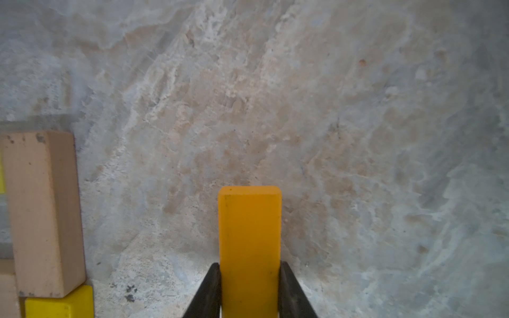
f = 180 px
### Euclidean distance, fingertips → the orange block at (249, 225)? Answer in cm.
around 3.0 centimetres

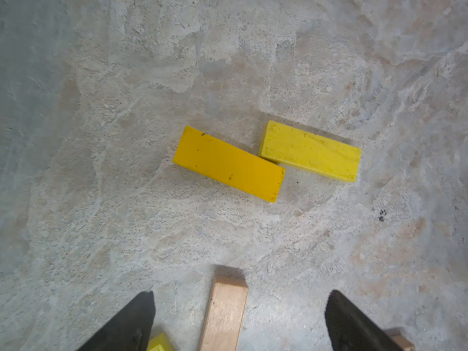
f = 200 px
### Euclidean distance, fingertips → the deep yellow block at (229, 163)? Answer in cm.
around 9.3 centimetres

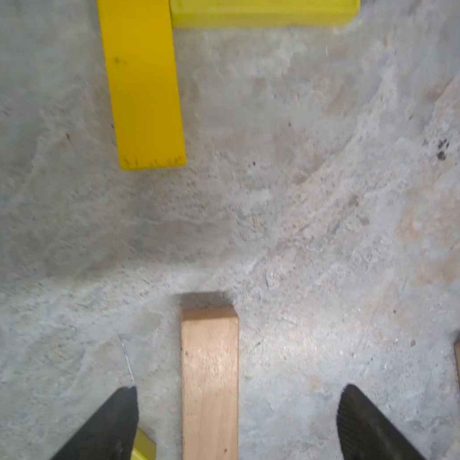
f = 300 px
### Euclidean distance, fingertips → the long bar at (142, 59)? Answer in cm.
around 12.7 centimetres

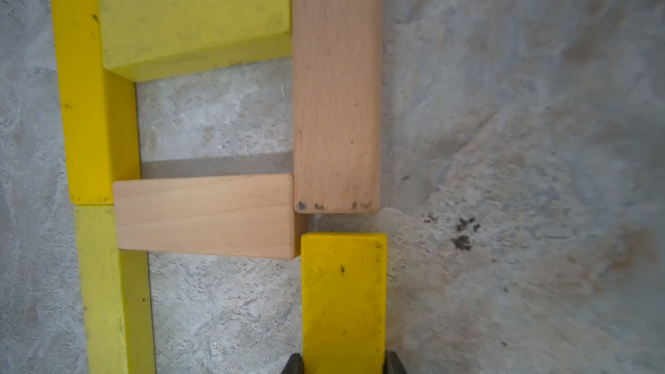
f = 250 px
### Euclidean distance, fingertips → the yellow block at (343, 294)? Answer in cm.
around 3.4 centimetres

